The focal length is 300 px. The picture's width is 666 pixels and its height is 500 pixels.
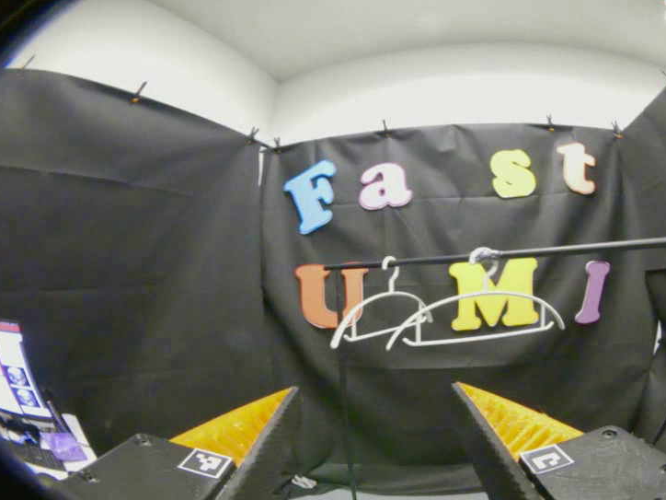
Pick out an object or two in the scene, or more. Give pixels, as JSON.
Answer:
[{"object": "rail", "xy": [524, 250]}]

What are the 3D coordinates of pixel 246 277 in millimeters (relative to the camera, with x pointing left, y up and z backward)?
(356, -124, -1169)

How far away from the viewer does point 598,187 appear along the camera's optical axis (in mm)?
765

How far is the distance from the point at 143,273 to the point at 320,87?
180.0 cm

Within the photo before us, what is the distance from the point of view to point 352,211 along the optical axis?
1.157 m

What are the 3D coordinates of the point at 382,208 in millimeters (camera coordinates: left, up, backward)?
(-187, 183, -1116)

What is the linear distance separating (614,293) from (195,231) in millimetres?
1578

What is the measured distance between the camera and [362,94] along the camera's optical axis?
1695 millimetres

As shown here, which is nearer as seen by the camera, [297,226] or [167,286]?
[167,286]

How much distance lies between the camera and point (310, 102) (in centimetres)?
185.0

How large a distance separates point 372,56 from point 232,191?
61.04 inches

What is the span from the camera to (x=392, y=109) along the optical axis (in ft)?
5.285

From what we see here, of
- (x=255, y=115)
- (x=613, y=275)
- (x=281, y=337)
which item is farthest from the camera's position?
(x=255, y=115)

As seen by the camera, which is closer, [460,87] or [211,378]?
[211,378]

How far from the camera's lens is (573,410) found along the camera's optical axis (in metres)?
0.727

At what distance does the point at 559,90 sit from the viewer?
1.104 meters

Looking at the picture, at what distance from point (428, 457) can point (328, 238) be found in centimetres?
118.6

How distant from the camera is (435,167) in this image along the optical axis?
1068 mm
